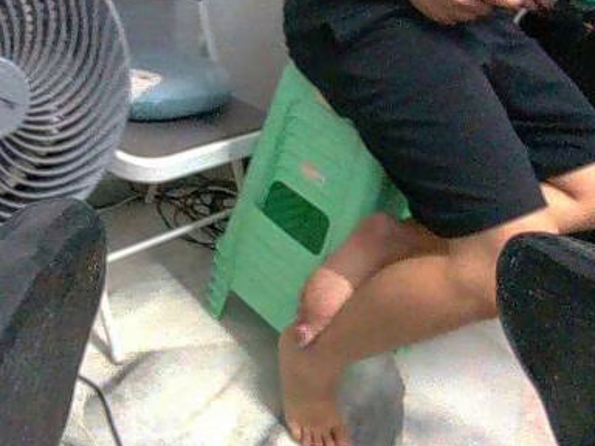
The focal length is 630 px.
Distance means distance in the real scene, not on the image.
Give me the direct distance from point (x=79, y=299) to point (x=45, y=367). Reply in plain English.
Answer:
Measured point to point, point (x=79, y=299) and point (x=45, y=367) are 1.4 centimetres apart.
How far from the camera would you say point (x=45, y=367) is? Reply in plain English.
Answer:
Relative to the camera, point (x=45, y=367) sits at a depth of 7.4 centimetres.
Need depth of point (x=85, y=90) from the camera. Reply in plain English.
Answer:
Along the camera's viewing axis, point (x=85, y=90) is 50.7 centimetres out.
